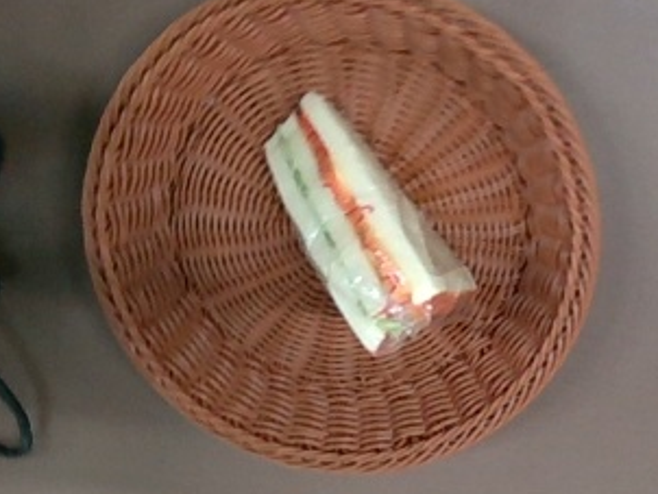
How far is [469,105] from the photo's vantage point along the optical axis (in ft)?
1.625

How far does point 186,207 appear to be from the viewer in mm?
536

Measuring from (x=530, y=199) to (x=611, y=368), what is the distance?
0.135m

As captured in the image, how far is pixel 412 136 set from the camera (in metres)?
0.498

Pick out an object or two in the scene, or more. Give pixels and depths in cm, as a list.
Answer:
- basket [181, 314]: 54.4 cm

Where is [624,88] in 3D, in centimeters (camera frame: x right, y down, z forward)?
(17.6, -9.5, 49.1)

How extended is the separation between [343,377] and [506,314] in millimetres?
115

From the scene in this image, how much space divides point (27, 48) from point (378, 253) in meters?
0.263

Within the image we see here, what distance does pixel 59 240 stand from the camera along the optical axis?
57.3cm

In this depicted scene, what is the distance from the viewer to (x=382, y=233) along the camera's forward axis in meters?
0.429

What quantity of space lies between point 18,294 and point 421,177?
0.922 ft

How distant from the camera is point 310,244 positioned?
1.485 ft

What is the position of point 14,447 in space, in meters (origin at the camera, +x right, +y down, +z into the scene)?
(-0.219, 0.142, 0.621)

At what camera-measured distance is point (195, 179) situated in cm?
53.1

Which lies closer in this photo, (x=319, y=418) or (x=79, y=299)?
(x=319, y=418)

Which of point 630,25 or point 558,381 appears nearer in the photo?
point 630,25

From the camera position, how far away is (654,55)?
0.484 m

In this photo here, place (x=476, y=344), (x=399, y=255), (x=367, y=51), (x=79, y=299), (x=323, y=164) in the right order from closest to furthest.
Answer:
(x=399, y=255)
(x=323, y=164)
(x=367, y=51)
(x=476, y=344)
(x=79, y=299)
